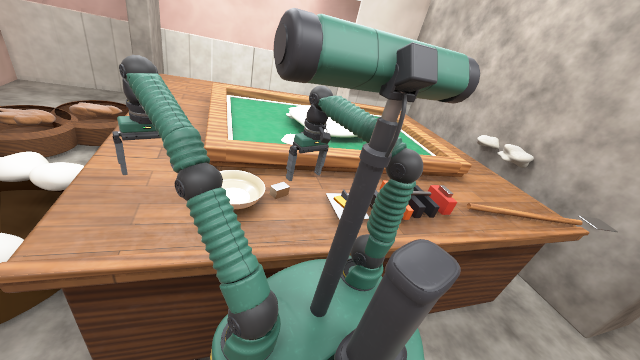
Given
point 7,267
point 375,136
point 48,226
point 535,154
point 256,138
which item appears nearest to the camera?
point 375,136

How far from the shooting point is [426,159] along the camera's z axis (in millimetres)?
1778

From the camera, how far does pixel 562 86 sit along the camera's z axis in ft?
7.268

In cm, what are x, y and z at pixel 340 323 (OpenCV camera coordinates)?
(5.7, 39.6, 73.2)

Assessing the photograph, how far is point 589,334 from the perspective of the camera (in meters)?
2.014

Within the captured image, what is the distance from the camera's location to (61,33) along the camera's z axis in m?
3.556

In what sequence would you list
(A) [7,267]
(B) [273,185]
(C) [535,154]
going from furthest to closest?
(C) [535,154] → (B) [273,185] → (A) [7,267]

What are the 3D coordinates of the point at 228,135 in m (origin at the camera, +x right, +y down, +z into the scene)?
(-0.539, -0.262, 1.563)

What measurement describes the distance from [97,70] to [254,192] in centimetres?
431.5

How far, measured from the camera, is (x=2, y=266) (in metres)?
0.707

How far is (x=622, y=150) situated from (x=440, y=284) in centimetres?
245.6

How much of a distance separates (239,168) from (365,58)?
1.129 m

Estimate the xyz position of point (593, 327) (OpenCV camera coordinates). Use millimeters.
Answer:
(2055, 1108, 1992)

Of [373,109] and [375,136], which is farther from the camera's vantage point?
[373,109]

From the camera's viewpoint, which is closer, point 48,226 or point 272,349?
point 272,349

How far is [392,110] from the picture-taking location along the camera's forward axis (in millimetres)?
449

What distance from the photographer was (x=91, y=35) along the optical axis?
3653 millimetres

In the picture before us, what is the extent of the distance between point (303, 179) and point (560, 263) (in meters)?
2.318

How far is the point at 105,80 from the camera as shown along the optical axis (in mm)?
3977

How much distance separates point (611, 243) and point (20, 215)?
418.5cm

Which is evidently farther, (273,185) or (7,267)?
(273,185)

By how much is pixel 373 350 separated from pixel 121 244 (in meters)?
0.827

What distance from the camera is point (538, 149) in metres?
2.368
